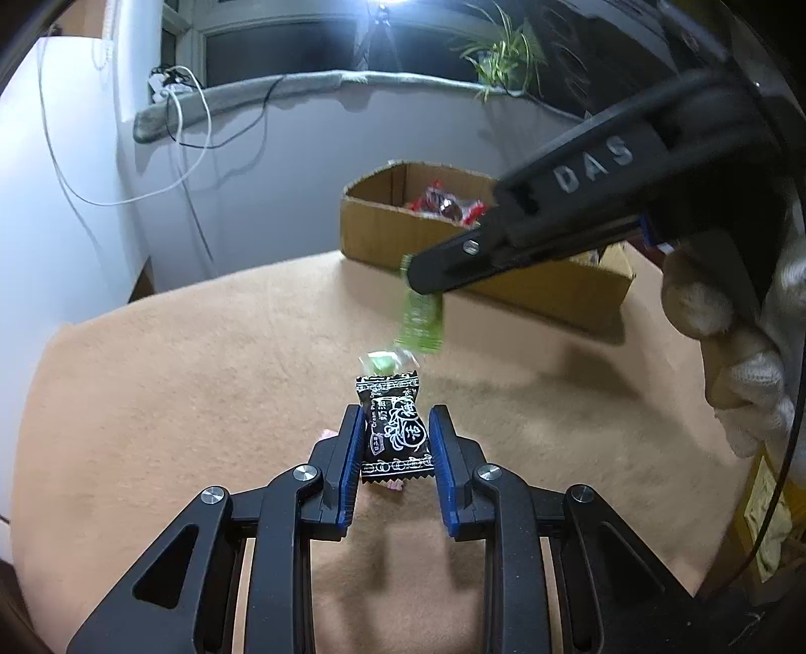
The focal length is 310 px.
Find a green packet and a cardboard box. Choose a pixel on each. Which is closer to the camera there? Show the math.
Green packet: at (423, 316), depth ≈ 14.0 cm
Cardboard box: at (578, 294), depth ≈ 21.2 cm
Compare the depths: 14.0 < 21.2
Closer: green packet
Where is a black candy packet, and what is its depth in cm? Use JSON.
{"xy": [398, 448], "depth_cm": 10.9}
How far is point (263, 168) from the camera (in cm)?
51.8
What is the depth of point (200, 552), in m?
0.043
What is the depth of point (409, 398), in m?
0.123
